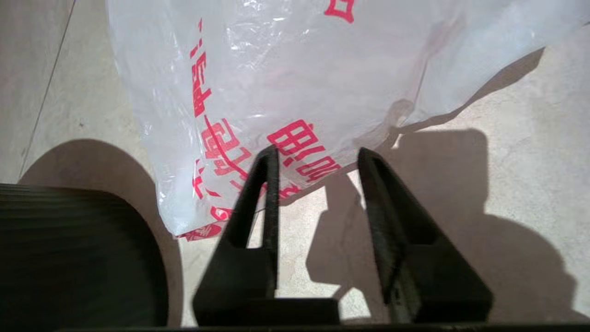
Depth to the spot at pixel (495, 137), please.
6.7 inches

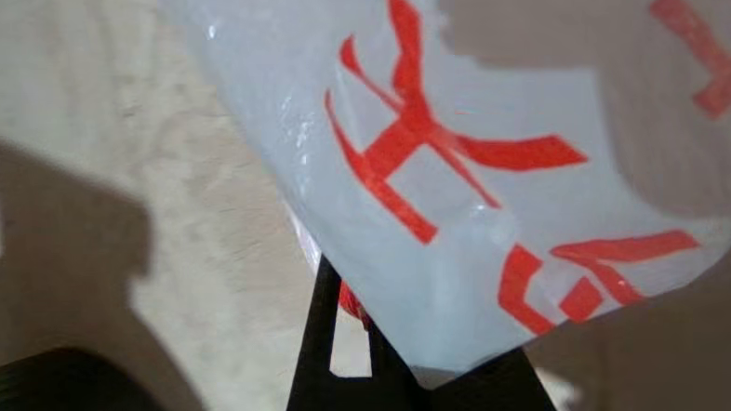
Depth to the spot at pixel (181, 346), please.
8.4 inches

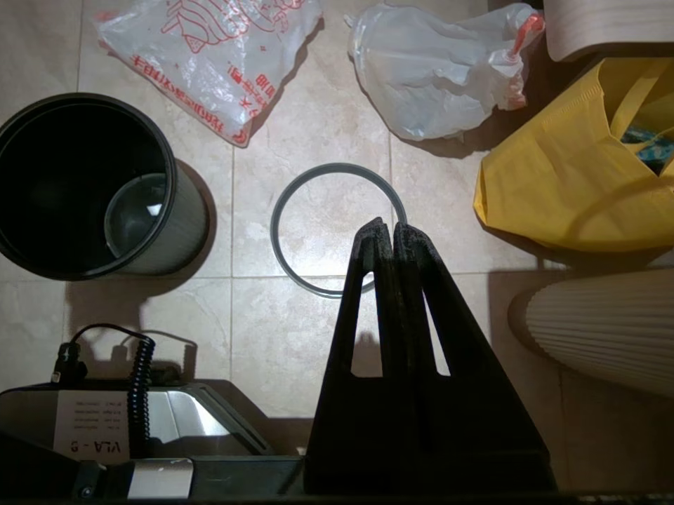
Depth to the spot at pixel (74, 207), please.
30.3 inches

